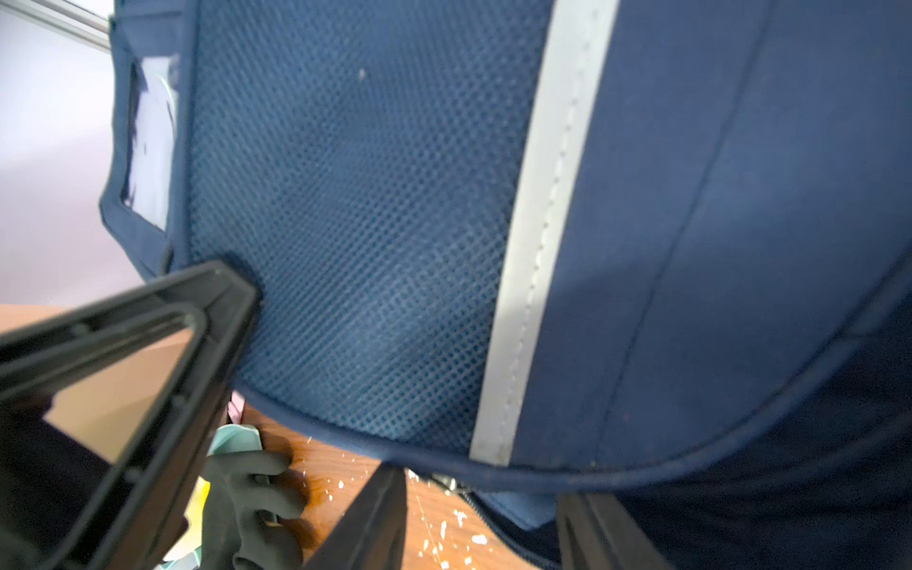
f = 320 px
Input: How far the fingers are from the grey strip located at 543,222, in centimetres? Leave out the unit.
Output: 7.2
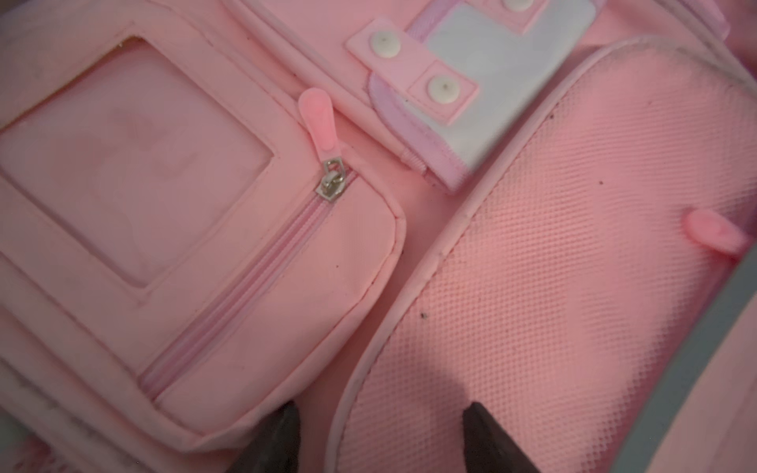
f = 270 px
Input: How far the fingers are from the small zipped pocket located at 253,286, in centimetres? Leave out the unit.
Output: 5.6
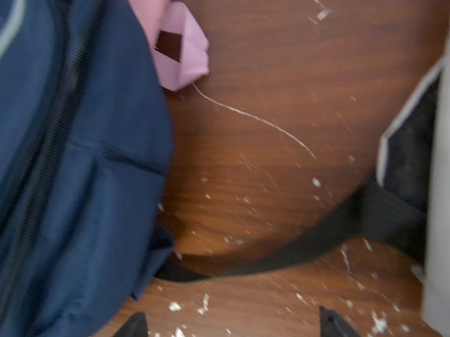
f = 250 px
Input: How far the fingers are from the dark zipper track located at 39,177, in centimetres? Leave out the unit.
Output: 11.6
